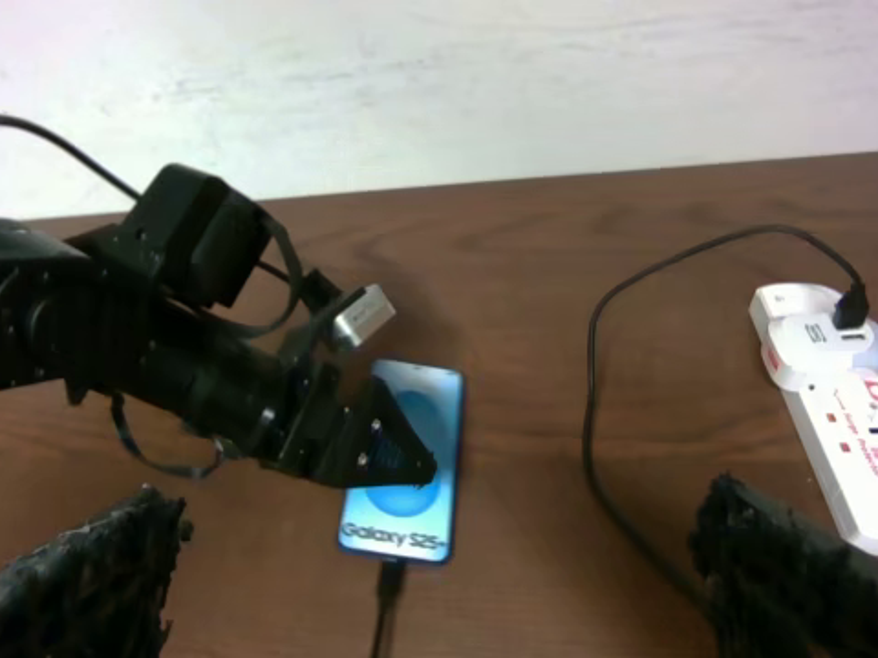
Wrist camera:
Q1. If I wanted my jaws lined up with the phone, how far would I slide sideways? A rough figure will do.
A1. Left 18 millimeters.

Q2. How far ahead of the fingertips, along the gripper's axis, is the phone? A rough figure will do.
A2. 241 millimeters.

